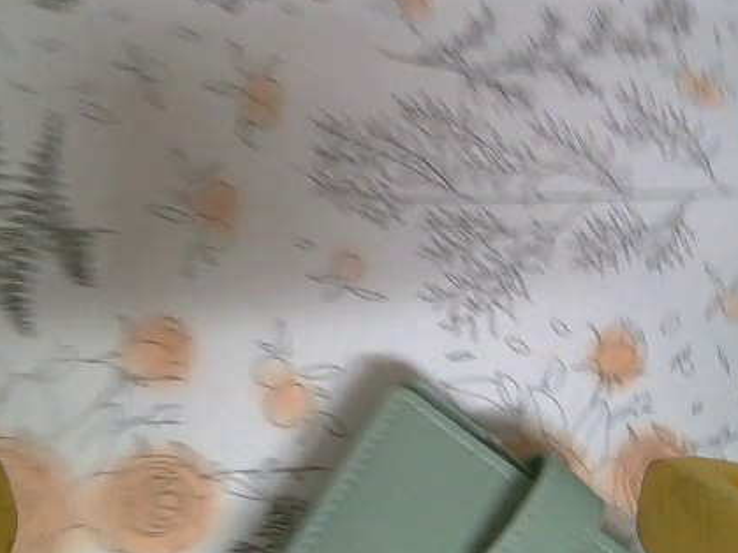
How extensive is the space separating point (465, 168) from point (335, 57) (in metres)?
0.053

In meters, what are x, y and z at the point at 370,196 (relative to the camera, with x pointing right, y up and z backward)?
(0.000, 0.024, -0.205)

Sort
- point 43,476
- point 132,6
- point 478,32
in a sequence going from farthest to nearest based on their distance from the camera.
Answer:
point 478,32
point 132,6
point 43,476

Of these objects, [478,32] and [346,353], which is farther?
[478,32]

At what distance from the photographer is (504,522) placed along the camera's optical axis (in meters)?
0.183

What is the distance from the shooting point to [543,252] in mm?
218

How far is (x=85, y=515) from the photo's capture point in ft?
0.569

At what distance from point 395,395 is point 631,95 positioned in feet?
0.442

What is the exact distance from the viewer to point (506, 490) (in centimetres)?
18.5

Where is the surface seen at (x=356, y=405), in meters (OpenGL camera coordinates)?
(-0.004, -0.036, -0.196)

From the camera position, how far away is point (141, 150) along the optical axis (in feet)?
0.620

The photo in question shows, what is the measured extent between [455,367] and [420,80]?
0.090 metres

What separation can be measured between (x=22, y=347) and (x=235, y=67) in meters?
0.098

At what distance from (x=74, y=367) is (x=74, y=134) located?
0.064 m

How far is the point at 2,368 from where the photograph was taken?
0.566 feet

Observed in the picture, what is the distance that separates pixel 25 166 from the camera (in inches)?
7.09

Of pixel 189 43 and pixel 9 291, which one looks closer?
pixel 9 291

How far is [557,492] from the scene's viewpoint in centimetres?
18.4

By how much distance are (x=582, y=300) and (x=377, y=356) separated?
69mm

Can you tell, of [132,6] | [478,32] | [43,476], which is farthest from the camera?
[478,32]

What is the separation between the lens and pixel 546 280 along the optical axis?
0.217 meters

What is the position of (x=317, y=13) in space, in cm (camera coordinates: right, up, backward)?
(-1.6, 8.2, -20.9)

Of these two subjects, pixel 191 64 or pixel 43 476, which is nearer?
pixel 43 476
